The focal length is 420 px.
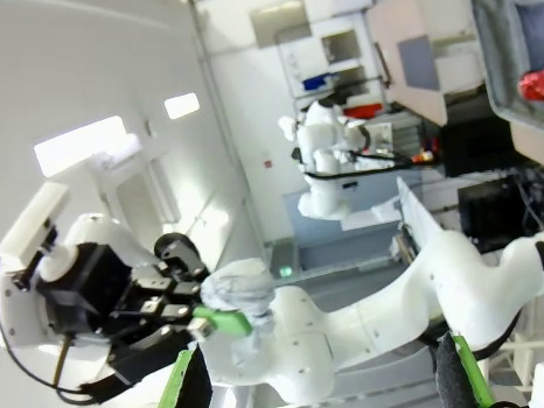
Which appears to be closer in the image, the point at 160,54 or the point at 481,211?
the point at 481,211

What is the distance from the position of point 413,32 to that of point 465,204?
1.367 meters

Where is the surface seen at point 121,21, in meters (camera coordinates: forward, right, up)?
(3.411, -1.339, 1.633)

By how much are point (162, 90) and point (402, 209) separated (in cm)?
254.6

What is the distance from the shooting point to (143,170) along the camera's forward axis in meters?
3.143

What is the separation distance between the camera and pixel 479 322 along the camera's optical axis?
62.6cm

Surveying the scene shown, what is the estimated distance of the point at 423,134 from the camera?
6.453ft

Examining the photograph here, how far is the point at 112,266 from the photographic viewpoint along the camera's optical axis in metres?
0.333

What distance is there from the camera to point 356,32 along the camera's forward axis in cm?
529.1

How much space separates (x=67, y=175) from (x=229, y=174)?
3200 millimetres

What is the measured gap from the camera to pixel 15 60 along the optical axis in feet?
6.398

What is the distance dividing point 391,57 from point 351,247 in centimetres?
354.2

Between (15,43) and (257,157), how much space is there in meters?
4.029

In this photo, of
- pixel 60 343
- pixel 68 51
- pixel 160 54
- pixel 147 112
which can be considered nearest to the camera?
pixel 60 343

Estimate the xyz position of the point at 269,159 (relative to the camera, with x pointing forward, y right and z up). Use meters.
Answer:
(5.782, -0.043, 0.611)

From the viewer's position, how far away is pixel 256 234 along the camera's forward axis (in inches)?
235.27

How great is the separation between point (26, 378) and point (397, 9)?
2362 mm

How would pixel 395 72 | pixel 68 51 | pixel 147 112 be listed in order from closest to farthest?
pixel 395 72 → pixel 68 51 → pixel 147 112

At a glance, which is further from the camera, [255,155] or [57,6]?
[255,155]

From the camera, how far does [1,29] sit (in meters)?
1.852

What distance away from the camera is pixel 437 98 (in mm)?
1693

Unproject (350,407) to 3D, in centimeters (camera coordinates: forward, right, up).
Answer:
(339.1, 67.5, -177.2)
